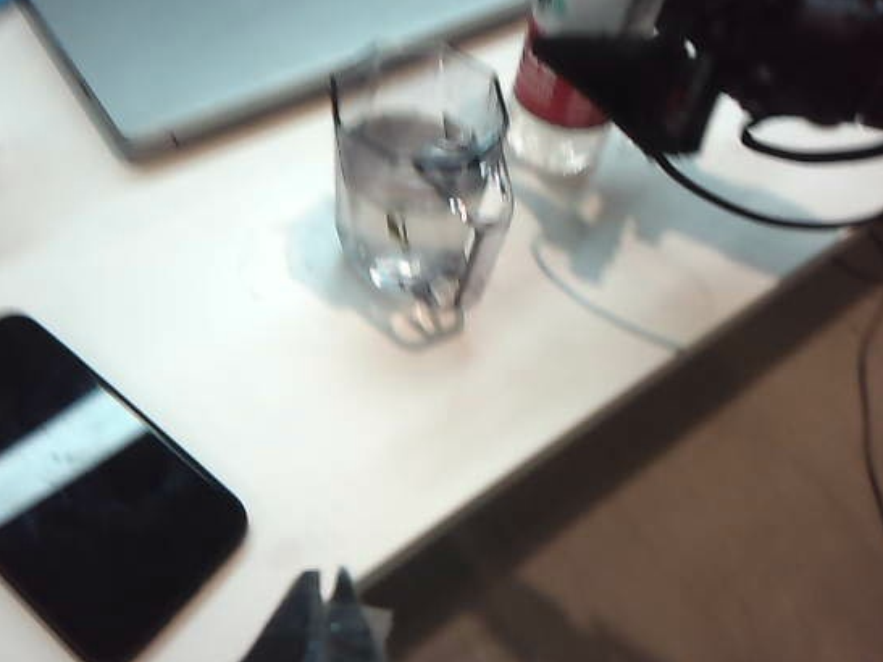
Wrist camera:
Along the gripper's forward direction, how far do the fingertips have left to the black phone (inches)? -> 6.5 inches
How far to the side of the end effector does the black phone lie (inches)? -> Left by 5.0 inches
